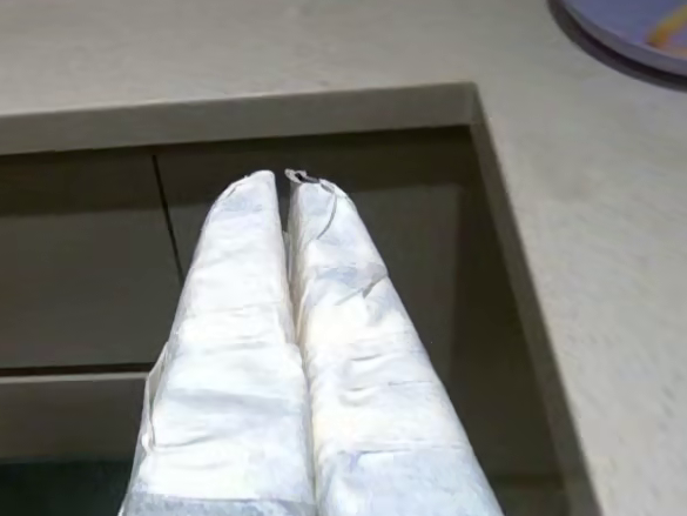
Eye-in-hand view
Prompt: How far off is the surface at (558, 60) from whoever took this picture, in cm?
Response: I'd say 52.2 cm.

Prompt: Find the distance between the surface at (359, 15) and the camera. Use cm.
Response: Estimated at 54.9 cm.

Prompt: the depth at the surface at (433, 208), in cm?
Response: 61.7 cm, roughly.

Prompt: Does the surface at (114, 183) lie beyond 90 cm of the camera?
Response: nope

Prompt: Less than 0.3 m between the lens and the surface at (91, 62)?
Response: nope

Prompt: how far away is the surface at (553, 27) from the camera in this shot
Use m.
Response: That's 0.541 m.

